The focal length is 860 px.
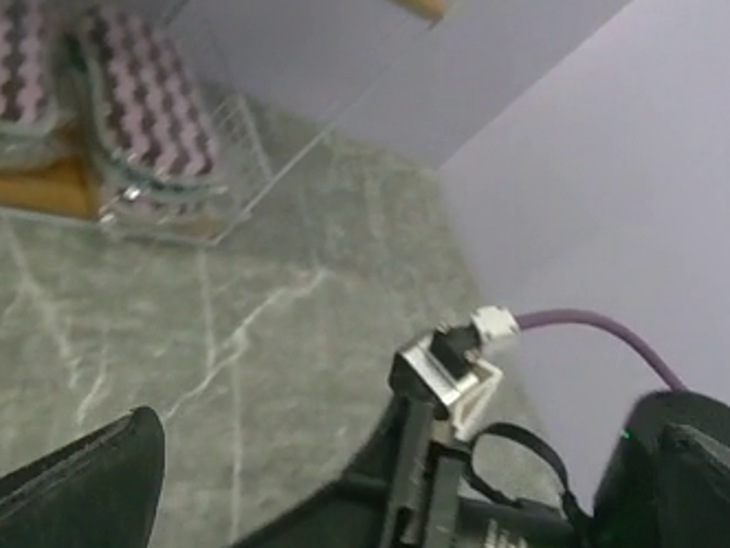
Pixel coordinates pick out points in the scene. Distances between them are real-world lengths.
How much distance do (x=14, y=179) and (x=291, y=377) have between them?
9.03 inches

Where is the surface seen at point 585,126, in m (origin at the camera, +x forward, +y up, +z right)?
(0.921, 0.158, 0.238)

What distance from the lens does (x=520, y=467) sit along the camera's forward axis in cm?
79.4

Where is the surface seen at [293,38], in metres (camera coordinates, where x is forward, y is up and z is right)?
(0.799, 0.211, -0.063)

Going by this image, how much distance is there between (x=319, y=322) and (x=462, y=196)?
367mm

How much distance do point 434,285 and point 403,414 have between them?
54.8cm

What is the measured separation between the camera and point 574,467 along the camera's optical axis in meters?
0.86

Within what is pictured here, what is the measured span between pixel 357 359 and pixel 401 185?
0.29m

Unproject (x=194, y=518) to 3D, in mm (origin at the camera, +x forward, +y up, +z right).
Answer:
(514, -146, -101)

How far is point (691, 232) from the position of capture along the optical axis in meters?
0.82

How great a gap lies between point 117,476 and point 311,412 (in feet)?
1.68

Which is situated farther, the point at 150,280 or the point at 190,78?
the point at 190,78

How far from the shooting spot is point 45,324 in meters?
0.52

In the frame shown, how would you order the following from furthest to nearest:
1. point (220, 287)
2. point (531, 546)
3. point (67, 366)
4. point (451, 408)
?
point (220, 287) → point (67, 366) → point (451, 408) → point (531, 546)

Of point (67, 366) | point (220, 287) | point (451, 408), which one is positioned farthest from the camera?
point (220, 287)

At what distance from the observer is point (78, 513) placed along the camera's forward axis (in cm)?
11.8

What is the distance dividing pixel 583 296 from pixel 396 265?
20.4 centimetres

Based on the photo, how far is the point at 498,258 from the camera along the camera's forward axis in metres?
0.97

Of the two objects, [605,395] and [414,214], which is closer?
[605,395]

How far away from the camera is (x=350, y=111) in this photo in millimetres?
909

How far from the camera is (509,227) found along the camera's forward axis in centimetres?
96.7

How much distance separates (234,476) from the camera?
1.811ft

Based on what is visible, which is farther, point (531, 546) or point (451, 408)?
point (451, 408)
